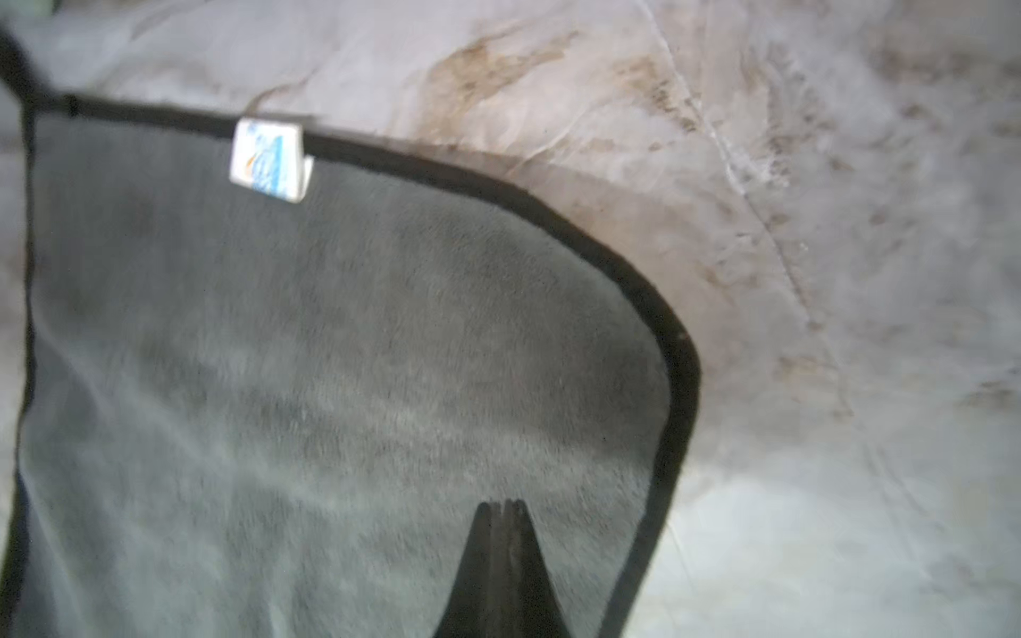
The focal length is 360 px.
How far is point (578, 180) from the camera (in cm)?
13.0
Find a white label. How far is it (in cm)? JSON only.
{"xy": [271, 165], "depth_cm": 14.2}
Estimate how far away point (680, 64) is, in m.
0.122
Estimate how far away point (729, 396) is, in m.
0.128
